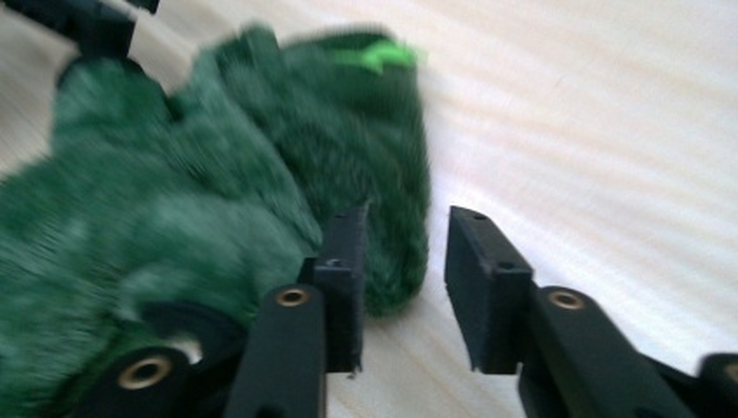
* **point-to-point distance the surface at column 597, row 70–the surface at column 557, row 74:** 0.019 metres.
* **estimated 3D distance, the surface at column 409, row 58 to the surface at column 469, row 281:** 0.134 metres.
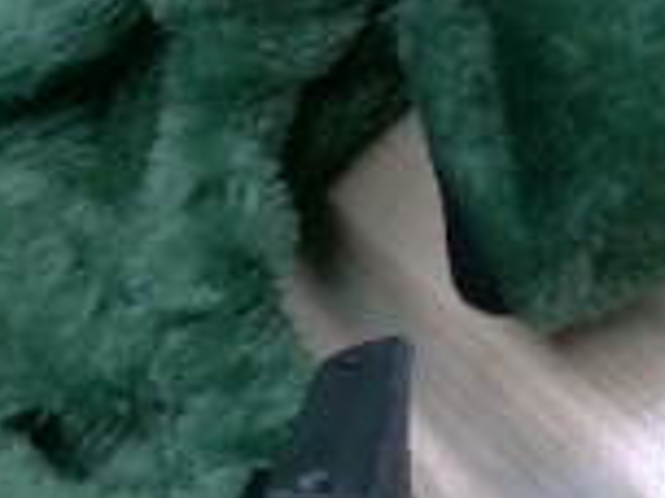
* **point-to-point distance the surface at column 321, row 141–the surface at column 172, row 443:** 0.060 metres.
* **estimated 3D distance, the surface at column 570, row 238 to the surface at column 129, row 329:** 0.054 metres.
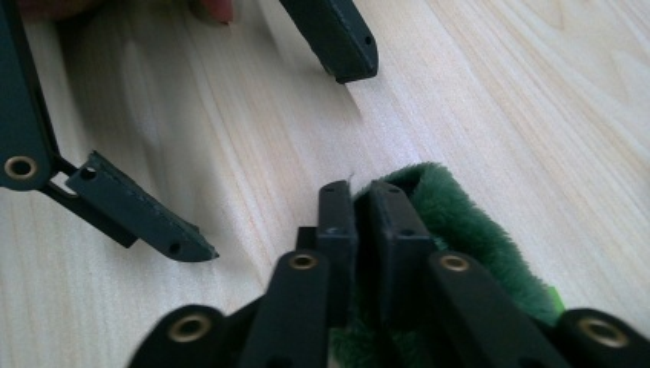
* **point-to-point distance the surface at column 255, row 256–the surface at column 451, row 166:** 0.077 metres.
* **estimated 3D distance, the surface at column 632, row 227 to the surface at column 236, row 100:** 0.151 metres.
